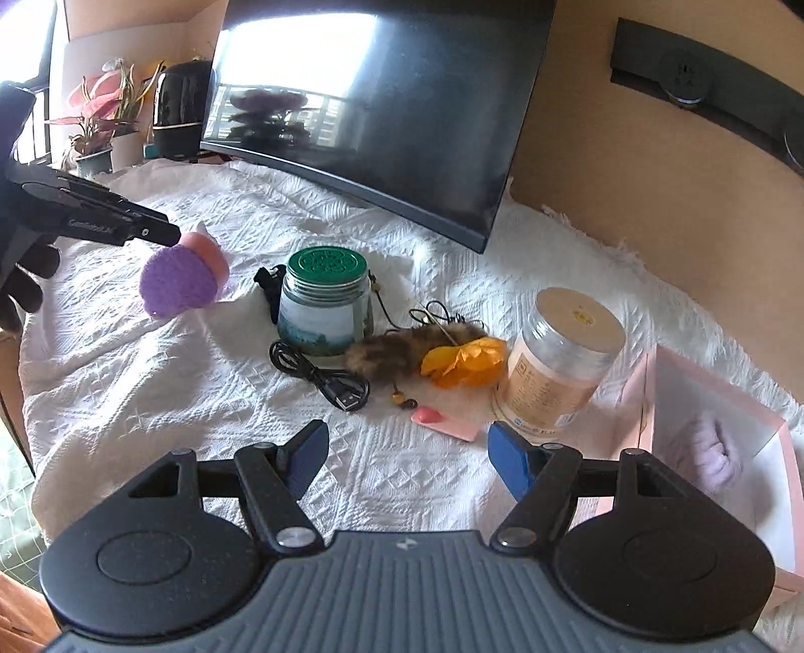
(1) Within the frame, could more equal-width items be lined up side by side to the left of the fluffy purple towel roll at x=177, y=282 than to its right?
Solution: no
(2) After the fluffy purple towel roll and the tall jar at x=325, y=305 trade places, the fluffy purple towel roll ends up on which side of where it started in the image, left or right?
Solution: right
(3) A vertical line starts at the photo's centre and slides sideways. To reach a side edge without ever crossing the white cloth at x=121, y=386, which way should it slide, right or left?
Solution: right
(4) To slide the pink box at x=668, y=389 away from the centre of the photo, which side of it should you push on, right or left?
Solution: left
